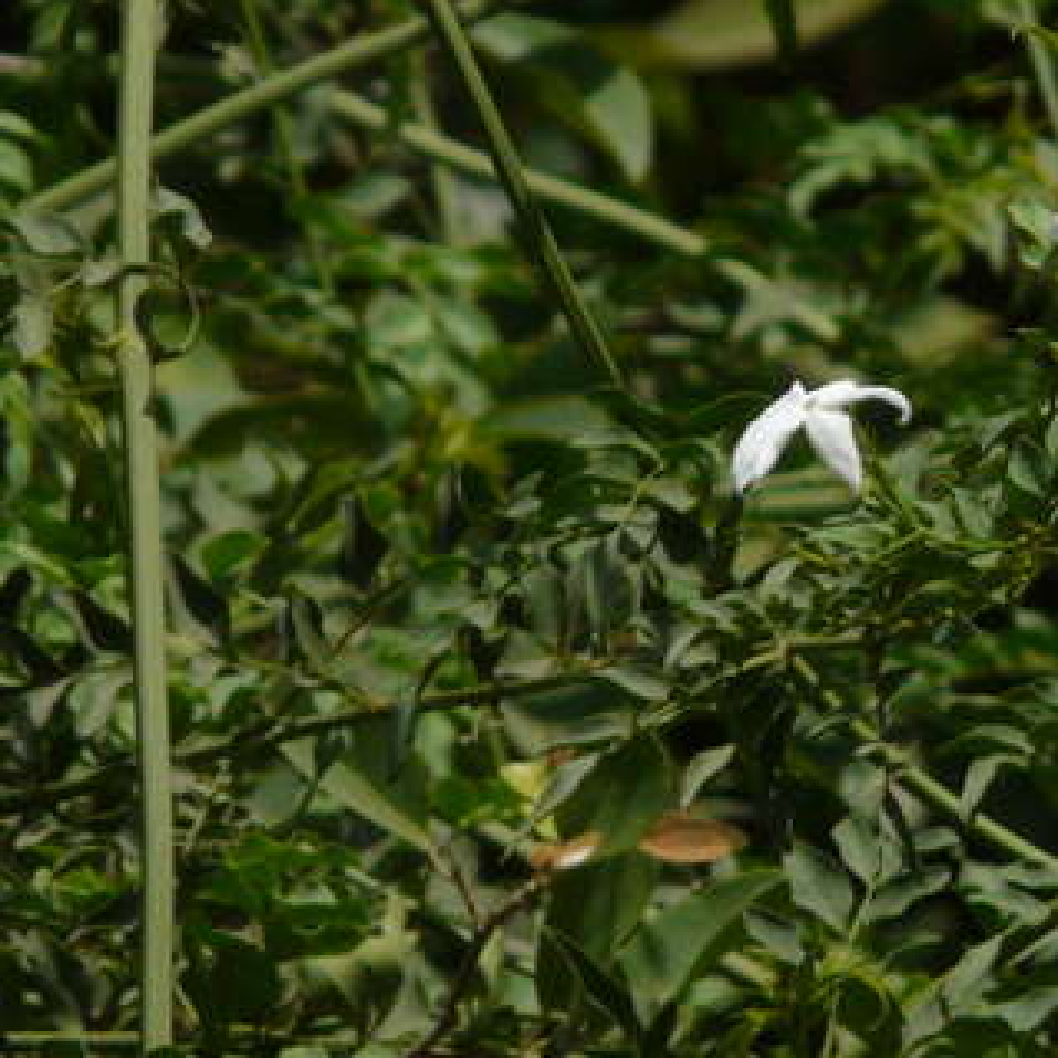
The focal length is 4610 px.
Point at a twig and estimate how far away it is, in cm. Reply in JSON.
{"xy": [529, 177], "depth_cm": 119.8}
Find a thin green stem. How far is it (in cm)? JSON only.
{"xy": [399, 41], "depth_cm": 105.0}
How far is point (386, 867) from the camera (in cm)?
96.9
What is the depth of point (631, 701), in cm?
86.5
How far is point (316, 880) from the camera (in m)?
0.945
